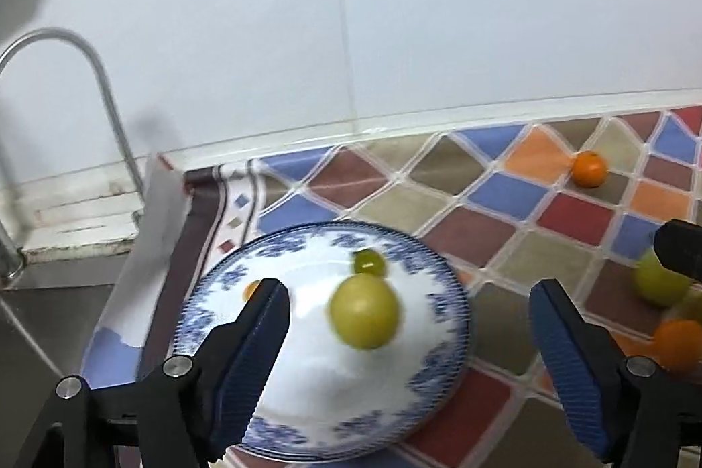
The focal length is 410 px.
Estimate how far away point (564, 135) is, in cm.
46.9
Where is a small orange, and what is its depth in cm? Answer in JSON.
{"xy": [680, 344], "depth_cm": 20.7}
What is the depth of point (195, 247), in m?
0.365
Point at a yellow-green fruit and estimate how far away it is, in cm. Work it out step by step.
Pixel: (363, 308)
Edges: (336, 331), (394, 292)
Apparent size = sqrt((394 - 336)^2 + (331 - 292)^2) = 70 px
Real size: about 4.5 cm
Distance = focal length * real size / apparent size = 410 * 4.5 / 70 = 26.4 cm
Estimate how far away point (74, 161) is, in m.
0.392
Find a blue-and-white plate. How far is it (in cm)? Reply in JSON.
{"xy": [333, 401], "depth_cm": 22.6}
